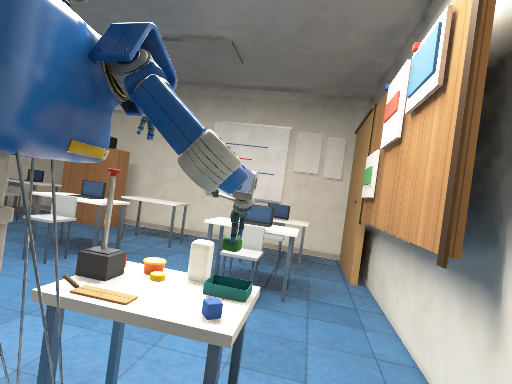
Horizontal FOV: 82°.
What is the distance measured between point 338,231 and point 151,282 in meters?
5.02

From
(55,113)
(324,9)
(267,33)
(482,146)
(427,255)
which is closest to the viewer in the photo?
(55,113)

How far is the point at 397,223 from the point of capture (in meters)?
2.28

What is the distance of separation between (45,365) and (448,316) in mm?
2073

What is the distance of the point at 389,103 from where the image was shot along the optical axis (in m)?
2.81

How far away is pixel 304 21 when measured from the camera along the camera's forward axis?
11.667ft

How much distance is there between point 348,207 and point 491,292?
390.3 centimetres

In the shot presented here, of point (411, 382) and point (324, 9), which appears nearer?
point (411, 382)

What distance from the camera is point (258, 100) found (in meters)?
6.16

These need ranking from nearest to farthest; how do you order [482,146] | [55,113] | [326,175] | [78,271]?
[55,113] → [78,271] → [482,146] → [326,175]

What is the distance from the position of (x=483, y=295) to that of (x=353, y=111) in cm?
485.0

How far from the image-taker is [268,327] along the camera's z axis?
7.997 ft

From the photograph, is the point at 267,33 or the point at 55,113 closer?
the point at 55,113

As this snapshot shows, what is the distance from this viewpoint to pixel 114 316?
37.66 inches

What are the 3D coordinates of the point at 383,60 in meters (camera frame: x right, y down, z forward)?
(1.825, -1.883, 4.235)

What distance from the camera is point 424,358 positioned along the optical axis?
2057mm

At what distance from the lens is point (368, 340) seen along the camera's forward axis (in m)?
2.45

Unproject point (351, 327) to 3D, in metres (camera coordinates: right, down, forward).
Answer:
(0.859, 1.219, 2.660)

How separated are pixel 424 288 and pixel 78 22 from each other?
2.52 meters

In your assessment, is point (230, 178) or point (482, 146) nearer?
point (230, 178)

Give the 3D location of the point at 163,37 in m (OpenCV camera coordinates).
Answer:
(-1.374, -2.296, 4.395)

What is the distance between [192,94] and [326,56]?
10.470 ft

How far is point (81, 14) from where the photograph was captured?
409.4 centimetres
